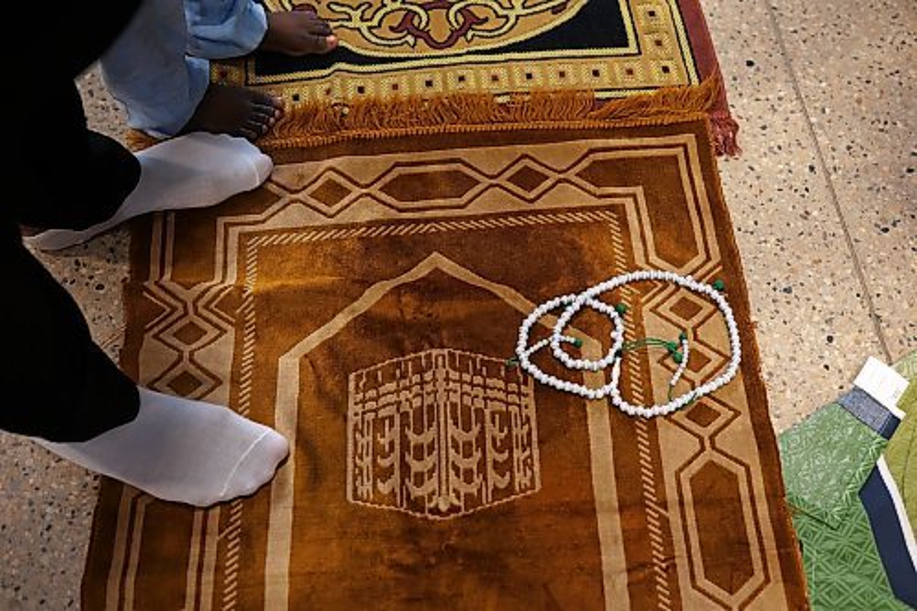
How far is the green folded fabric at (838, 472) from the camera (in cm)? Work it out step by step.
Opposite edges: (849, 412), (794, 513)
Actual size: about 12.2 cm
Size in pixels = sqrt((849 - 794)^2 + (513 - 412)^2) = 115 px
Focal length: about 1010 px
Distance from the camera = focal length * actual size / size in pixels = 1010 * 12.2 / 115 = 107.1 cm
